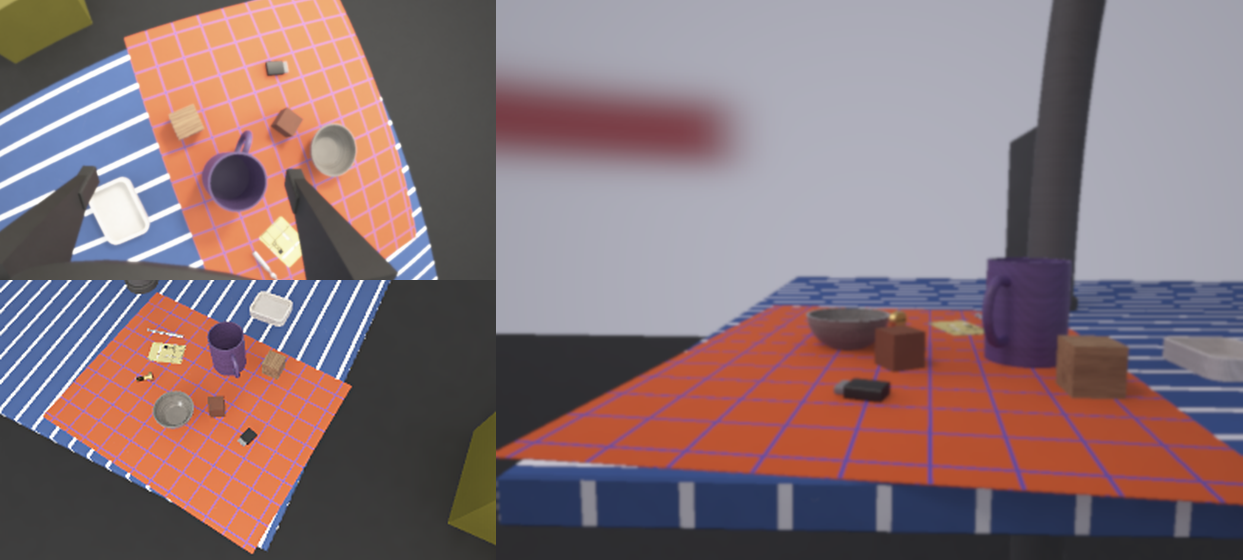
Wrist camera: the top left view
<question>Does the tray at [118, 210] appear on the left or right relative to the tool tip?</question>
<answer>Left, judging by the image.</answer>
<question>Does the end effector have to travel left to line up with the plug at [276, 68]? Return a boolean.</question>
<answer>false</answer>
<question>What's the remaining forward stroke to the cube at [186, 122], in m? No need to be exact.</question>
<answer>0.31 metres in the pointing direction.</answer>
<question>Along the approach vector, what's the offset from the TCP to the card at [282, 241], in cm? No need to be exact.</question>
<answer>It's 26 centimetres.</answer>
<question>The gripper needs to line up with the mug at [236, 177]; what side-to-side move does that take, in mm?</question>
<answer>Roughly 44 millimetres to the right for the mug at [236, 177].</answer>
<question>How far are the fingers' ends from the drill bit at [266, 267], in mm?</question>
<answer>439 millimetres, roughly.</answer>
